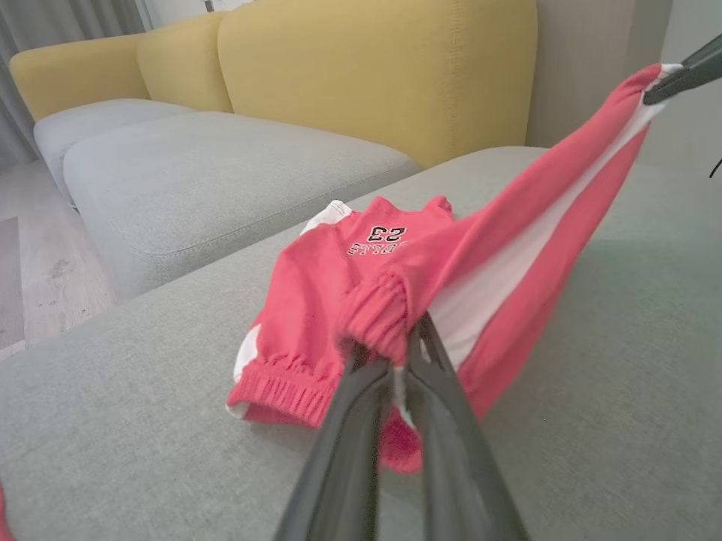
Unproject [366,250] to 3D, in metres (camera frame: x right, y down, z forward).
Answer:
(0.006, -0.017, 0.330)

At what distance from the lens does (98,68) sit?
2183mm

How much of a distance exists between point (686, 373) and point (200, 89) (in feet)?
6.19

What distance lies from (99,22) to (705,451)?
384.7 cm

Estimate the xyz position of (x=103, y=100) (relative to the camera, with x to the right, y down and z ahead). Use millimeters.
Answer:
(-1479, -982, 2252)

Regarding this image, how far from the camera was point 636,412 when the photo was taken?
0.610 ft

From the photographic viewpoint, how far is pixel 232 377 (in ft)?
0.80

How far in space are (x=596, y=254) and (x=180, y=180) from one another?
66.9cm

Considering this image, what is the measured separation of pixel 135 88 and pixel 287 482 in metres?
2.75

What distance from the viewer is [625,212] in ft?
1.21

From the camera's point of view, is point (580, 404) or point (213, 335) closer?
point (580, 404)

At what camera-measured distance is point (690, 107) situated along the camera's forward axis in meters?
0.81

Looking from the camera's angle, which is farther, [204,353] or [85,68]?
[85,68]

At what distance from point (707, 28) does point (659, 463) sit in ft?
3.43

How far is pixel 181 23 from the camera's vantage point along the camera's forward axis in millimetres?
1680

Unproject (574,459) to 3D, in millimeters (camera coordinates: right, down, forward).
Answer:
(108, 96, 170)

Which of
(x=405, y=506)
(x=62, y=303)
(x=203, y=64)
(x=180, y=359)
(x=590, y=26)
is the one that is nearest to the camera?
(x=405, y=506)

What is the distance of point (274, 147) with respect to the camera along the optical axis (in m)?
0.80

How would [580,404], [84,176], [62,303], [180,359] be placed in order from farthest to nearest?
[62,303]
[84,176]
[180,359]
[580,404]

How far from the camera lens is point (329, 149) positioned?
0.77 meters

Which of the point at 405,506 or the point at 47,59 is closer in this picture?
the point at 405,506

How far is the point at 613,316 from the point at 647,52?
0.85m

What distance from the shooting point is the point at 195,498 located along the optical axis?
17.9 cm
